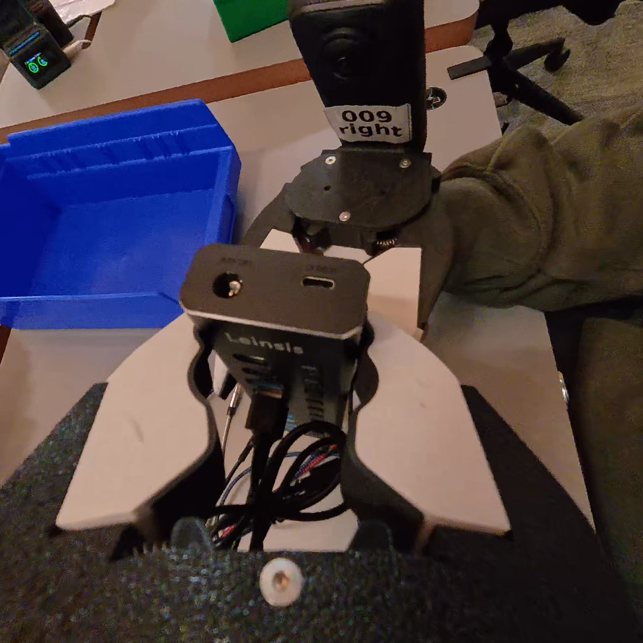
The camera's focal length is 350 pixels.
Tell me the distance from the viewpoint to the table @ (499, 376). Its depth is about 30.6 cm.
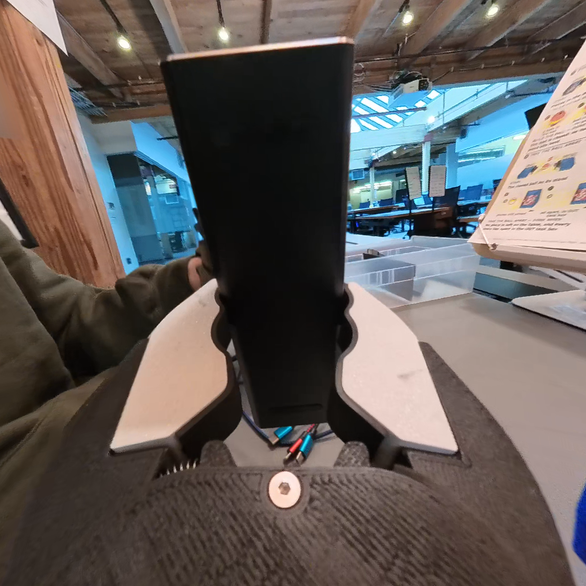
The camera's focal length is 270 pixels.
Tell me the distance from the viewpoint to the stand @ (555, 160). Its depth is about 39.6 cm.
